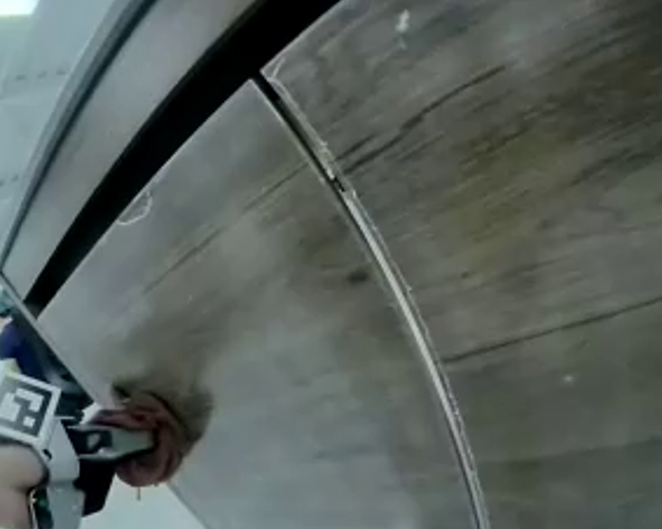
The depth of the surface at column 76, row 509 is 19.9 cm.
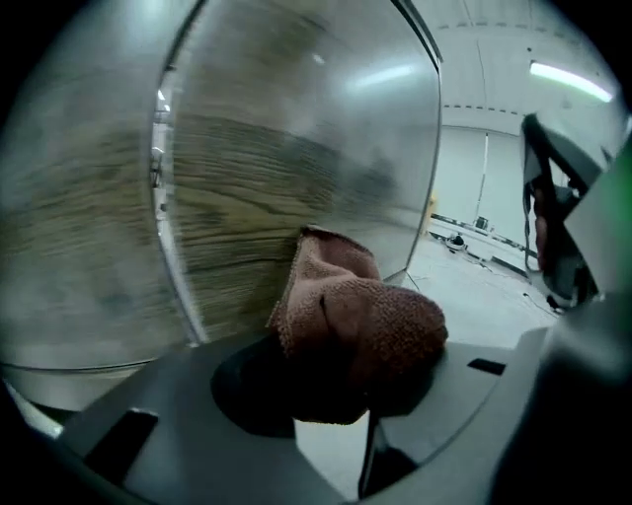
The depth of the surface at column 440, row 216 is 271.5 cm.
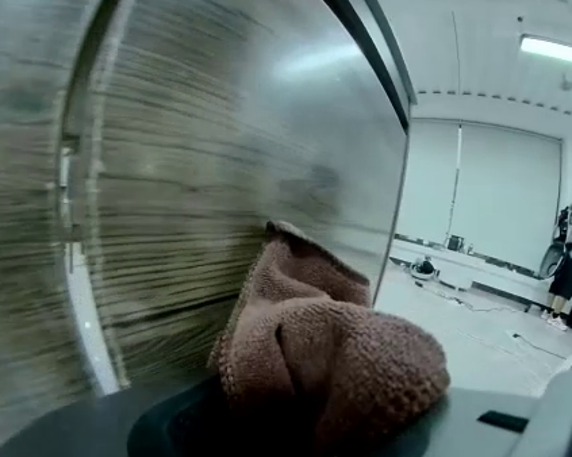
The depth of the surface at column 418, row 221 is 317.0 cm.
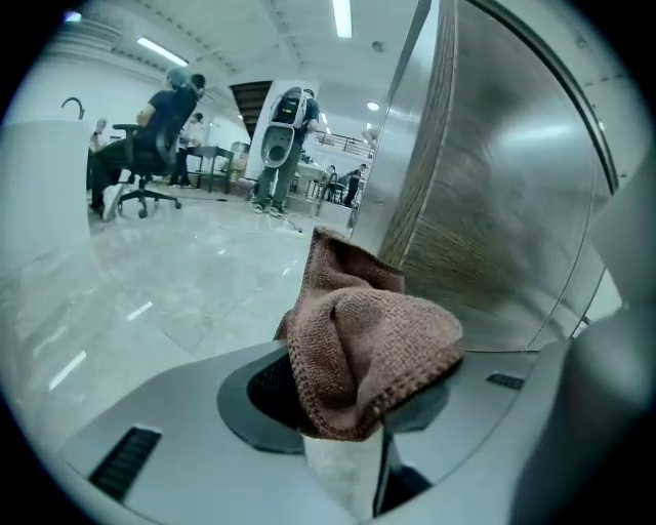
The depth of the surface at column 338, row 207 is 274.6 cm.
